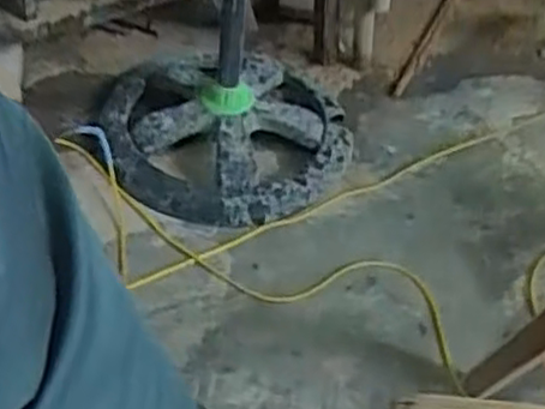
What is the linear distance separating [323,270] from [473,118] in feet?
1.753

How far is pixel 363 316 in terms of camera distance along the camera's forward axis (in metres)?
1.338

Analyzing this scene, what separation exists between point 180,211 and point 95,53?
547mm

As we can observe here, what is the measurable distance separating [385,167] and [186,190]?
0.385 meters

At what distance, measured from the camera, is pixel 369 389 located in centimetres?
121.4

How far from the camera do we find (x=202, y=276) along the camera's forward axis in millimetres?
1357

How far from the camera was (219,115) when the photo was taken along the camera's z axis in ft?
4.706

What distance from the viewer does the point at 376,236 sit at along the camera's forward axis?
151.7 centimetres

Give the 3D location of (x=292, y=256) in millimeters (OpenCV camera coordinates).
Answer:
(34, 90, 1440)

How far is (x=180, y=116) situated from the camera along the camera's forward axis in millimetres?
1470

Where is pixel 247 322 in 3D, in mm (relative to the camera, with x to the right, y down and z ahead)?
(-39, 185, 1297)

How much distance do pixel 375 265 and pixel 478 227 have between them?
25.9 centimetres

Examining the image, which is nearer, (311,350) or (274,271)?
(311,350)

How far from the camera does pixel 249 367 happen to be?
1.221 meters

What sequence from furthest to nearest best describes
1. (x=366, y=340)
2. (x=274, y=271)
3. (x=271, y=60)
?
(x=271, y=60)
(x=274, y=271)
(x=366, y=340)

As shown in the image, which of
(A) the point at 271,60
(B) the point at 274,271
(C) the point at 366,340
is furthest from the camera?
(A) the point at 271,60

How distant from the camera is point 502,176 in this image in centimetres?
161.2

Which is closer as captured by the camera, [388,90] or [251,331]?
[251,331]

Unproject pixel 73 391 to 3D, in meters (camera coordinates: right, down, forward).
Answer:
(-0.061, 0.058, 0.251)

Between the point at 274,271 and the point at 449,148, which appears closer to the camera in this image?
the point at 274,271

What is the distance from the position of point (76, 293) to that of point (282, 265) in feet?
3.849

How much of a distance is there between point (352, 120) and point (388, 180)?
0.732 feet

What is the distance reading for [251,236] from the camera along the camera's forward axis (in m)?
1.415
